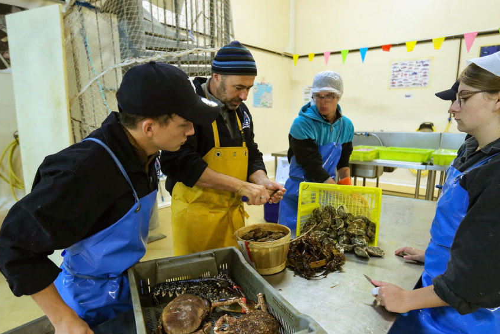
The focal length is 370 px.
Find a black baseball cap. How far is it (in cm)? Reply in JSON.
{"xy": [163, 94], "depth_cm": 111.6}
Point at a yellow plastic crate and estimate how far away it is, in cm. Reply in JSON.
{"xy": [338, 198], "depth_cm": 186.0}
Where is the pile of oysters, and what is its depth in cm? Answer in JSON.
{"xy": [343, 230], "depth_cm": 174.6}
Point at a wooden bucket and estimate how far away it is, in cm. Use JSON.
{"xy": [265, 250], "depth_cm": 138.2}
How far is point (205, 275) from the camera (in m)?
1.356
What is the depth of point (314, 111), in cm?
246.2
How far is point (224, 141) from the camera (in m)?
1.807
